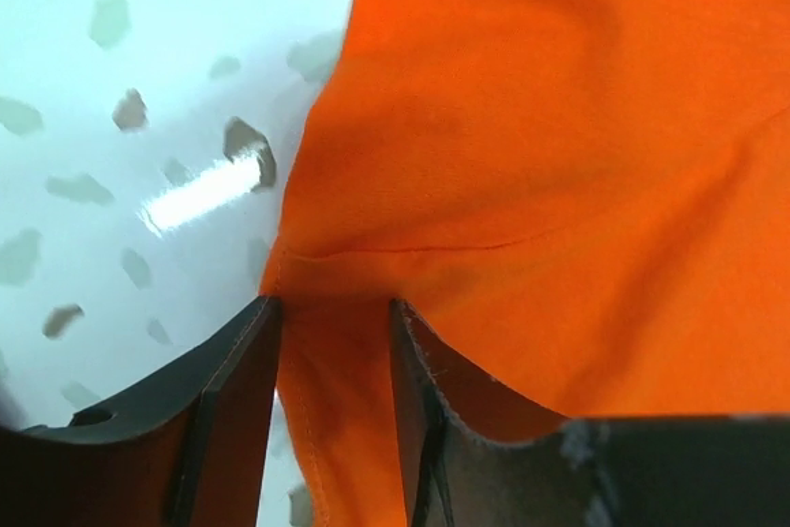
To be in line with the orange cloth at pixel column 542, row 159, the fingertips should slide 2.2 inches right.
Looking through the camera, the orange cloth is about 5.5 inches away.
